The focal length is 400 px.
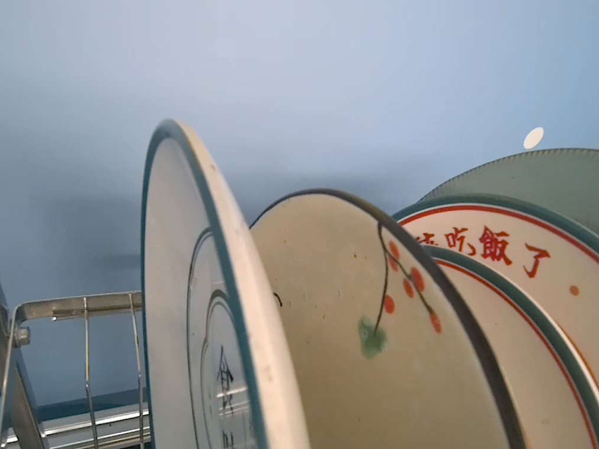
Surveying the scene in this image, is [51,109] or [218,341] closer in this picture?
[218,341]

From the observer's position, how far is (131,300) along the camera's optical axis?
0.773ft

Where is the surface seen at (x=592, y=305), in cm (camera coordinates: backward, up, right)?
(-13.5, -2.7, 10.1)

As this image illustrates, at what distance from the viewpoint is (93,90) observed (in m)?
0.256

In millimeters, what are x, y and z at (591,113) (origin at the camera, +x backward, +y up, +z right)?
(-462, 115, 331)

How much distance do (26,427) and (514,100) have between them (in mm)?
467

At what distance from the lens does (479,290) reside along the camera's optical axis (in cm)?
16.3

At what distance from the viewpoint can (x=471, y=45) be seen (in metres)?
0.344

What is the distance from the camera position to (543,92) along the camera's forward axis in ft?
1.352

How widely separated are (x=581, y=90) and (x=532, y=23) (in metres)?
0.128

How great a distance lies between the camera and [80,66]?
247 millimetres

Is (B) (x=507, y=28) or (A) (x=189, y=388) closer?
(A) (x=189, y=388)

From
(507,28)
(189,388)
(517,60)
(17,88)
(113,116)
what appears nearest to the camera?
(189,388)

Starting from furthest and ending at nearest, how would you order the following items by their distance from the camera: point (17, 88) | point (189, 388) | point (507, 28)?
point (507, 28), point (17, 88), point (189, 388)

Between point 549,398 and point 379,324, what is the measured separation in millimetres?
76

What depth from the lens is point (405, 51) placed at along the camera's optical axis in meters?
0.325

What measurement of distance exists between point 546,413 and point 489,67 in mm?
310

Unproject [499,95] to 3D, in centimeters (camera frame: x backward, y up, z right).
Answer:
(-39.1, 11.3, 19.2)

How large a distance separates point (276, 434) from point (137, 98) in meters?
0.254

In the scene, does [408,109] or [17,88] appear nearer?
[17,88]

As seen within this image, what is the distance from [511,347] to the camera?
0.491 ft

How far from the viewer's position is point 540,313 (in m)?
0.143

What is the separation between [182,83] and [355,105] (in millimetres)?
138
